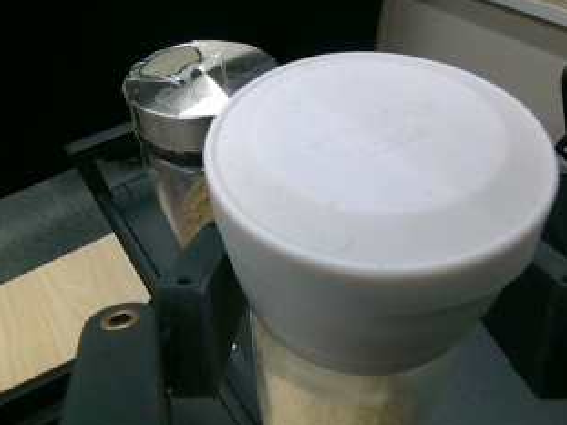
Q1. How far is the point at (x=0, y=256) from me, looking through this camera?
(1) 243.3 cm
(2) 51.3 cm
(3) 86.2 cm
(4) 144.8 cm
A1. (4)

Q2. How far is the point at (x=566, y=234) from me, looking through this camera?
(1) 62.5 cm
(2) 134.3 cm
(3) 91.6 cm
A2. (3)

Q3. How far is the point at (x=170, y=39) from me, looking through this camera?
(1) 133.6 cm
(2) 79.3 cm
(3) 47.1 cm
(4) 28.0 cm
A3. (1)

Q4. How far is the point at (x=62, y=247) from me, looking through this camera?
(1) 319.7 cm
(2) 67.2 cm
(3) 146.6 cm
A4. (3)

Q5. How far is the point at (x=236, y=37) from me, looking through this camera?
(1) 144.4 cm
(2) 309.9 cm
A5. (1)

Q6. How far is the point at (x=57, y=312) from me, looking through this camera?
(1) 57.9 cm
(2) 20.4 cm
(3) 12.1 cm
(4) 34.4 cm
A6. (1)

